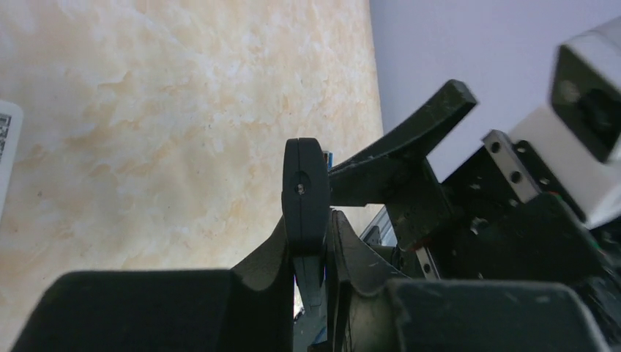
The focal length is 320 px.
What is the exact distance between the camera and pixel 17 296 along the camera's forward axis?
0.569 ft

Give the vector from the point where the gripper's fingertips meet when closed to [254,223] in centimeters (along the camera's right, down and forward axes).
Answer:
(-6.8, 3.3, 20.4)

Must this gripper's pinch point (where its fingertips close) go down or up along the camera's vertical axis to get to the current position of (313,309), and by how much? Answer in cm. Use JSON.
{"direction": "down", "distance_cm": 3.5}

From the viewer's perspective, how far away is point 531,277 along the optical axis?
138 mm

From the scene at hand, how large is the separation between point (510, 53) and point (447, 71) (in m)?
0.130

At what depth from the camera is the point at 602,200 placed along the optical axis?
130 mm

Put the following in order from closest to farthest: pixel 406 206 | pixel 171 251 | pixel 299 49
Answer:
pixel 406 206
pixel 171 251
pixel 299 49

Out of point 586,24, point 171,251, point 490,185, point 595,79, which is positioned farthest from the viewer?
point 586,24

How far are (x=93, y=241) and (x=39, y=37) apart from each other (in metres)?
0.128

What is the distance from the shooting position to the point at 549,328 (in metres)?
0.032

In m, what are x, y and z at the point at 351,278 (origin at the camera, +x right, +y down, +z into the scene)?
(0.009, 0.026, 0.080)

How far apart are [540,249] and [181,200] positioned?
0.251 metres

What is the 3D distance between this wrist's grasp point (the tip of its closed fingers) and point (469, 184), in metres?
0.100

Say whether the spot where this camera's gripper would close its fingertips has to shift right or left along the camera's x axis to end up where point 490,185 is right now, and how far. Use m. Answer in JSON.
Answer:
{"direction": "right", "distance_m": 0.098}

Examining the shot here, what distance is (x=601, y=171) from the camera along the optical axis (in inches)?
5.14

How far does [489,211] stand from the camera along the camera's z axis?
174mm

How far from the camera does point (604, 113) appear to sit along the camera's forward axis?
0.394 ft

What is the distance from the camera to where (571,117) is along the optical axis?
0.458 feet

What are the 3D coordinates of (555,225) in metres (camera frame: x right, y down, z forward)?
(0.101, 0.021, 0.132)

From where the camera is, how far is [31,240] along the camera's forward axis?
7.05 inches

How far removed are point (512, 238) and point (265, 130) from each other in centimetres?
28.5

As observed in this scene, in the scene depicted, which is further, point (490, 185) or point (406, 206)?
point (406, 206)

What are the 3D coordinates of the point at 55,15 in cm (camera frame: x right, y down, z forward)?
(-15.9, -9.8, 19.2)

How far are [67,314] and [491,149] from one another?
0.187m

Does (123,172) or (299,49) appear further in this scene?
(299,49)

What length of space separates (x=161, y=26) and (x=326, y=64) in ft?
1.017

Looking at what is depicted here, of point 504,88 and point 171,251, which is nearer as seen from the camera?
point 171,251
